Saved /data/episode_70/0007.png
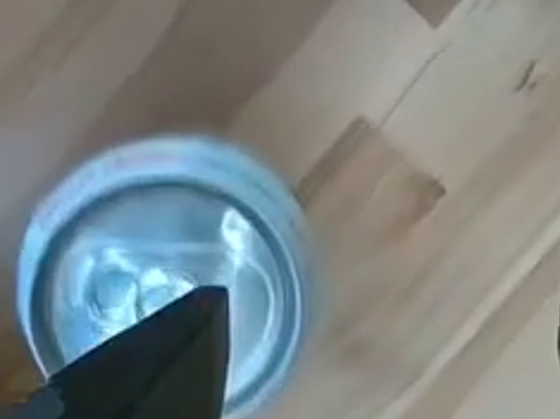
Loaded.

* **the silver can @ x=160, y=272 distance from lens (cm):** 15.5
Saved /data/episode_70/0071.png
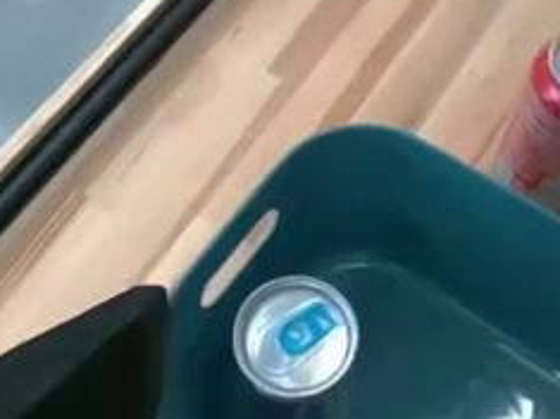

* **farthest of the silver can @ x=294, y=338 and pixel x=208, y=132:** pixel x=208, y=132
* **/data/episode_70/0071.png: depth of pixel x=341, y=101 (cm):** 53.7
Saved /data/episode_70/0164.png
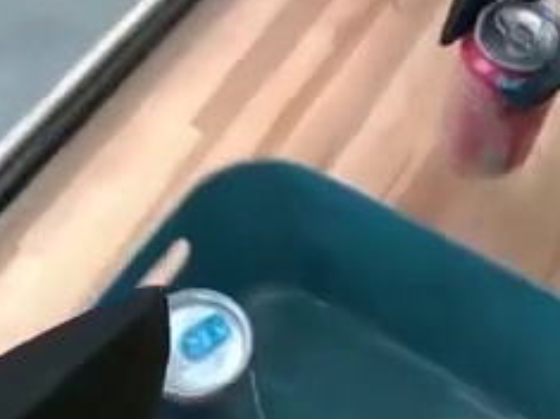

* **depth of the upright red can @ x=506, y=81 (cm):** 43.3
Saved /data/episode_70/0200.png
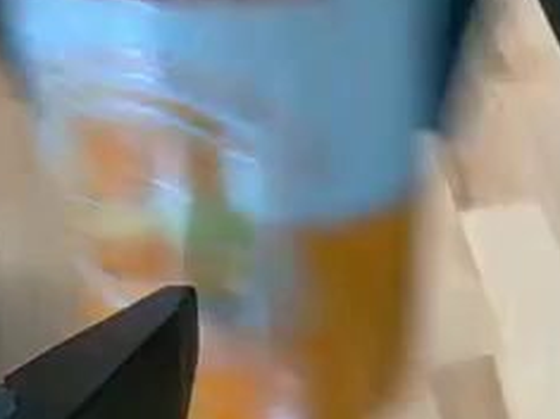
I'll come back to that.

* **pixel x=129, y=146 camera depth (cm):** 11.5
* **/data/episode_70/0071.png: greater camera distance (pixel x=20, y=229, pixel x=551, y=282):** pixel x=20, y=229
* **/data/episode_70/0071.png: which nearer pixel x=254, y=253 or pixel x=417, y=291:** pixel x=254, y=253
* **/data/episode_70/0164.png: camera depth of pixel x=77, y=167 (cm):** 58.6
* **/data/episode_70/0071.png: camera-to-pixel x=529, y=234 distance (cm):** 37.5
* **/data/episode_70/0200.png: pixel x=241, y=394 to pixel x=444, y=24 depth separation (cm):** 2.9
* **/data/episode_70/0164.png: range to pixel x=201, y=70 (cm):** 63.3
